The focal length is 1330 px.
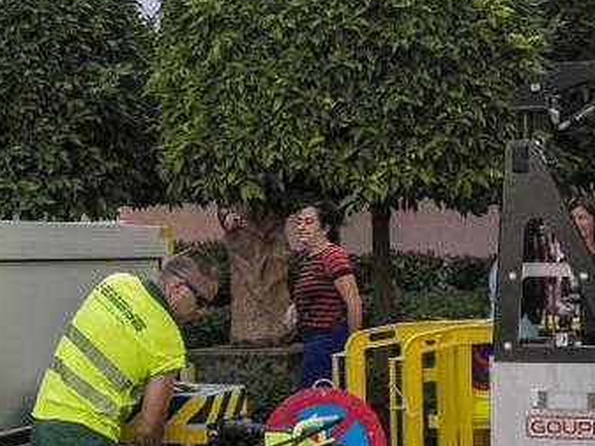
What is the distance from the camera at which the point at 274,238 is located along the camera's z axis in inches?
566

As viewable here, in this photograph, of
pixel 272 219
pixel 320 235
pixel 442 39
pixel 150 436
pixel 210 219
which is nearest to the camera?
pixel 150 436

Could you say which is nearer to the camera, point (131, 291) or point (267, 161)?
point (131, 291)

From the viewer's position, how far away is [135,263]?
637 cm

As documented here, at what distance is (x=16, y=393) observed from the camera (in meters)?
5.42

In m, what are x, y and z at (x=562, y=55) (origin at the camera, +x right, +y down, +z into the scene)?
(2.49, -1.58, 13.18)

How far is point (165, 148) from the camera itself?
11277 millimetres

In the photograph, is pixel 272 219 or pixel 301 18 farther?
pixel 272 219

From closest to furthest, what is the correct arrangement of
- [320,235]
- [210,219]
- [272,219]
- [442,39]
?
[320,235] < [442,39] < [272,219] < [210,219]

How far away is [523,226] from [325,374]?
3323 millimetres

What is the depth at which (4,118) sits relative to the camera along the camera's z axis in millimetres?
11417

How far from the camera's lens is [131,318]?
5.08 m

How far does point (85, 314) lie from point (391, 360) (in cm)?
359

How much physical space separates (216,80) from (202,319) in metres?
6.01

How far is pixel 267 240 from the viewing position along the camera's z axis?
1435 centimetres

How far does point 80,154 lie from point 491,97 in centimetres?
362

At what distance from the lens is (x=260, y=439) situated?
20.2 ft

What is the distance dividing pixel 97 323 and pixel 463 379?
380 cm

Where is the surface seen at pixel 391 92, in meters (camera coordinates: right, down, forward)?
(0.71, -1.01, 10.55)

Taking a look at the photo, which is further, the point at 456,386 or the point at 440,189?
the point at 440,189

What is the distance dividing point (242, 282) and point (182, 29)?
13.1 ft

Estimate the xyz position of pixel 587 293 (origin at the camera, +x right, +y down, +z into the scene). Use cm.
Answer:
(101, 25, 485)

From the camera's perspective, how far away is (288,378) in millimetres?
11739
